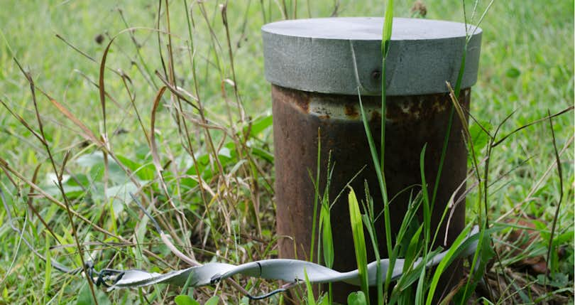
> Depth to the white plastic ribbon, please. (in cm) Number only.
77
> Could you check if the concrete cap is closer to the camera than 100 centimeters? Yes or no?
yes
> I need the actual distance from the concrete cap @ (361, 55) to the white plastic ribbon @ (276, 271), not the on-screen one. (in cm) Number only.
20
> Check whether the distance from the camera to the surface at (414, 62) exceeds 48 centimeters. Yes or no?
yes
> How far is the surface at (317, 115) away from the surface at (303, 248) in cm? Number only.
14
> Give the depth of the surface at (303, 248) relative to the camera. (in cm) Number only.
84
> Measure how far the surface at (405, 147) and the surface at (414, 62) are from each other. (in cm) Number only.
8
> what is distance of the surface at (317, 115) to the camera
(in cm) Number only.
78
